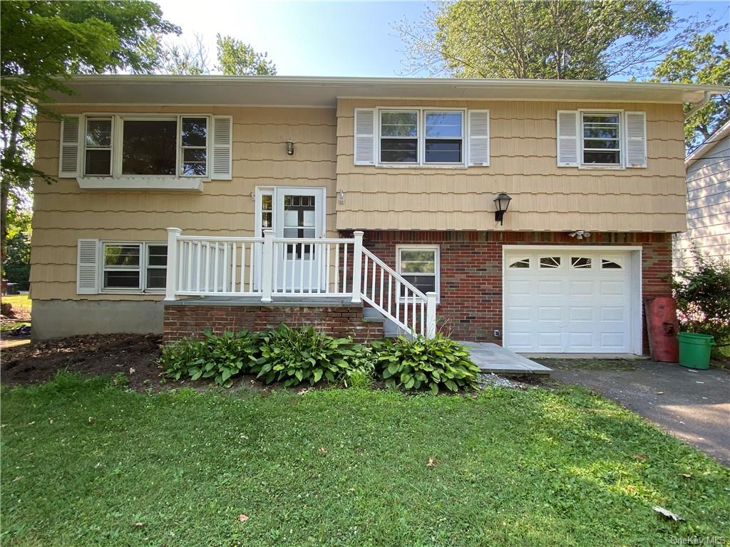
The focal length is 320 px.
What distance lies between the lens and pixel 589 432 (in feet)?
9.46

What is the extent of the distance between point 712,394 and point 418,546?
4.92 meters

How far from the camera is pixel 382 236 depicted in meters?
6.13

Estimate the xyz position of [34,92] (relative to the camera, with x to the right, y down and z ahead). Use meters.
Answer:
(-5.09, -2.80, 4.90)

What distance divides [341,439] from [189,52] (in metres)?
15.4

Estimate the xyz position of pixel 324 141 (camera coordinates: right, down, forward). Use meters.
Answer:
(-0.80, -2.63, 6.32)

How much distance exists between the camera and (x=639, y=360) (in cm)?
594

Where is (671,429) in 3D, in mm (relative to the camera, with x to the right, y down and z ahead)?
(3076, 1561, 3188)

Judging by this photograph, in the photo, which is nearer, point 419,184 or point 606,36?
point 419,184

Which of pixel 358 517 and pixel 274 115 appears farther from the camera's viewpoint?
pixel 274 115

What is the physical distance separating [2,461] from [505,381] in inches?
188

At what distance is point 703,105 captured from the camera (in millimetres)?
5973

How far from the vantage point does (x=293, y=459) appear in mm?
2381

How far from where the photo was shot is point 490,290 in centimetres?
611

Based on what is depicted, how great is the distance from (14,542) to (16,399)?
234cm

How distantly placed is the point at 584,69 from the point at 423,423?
12815mm

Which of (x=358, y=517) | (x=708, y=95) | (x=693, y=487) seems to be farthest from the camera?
(x=708, y=95)

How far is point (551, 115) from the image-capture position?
238 inches

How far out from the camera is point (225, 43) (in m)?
13.4

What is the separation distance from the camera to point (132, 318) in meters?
6.18

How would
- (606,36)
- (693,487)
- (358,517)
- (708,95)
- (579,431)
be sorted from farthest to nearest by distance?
1. (606,36)
2. (708,95)
3. (579,431)
4. (693,487)
5. (358,517)

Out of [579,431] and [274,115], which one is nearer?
[579,431]

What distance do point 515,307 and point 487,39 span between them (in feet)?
30.8
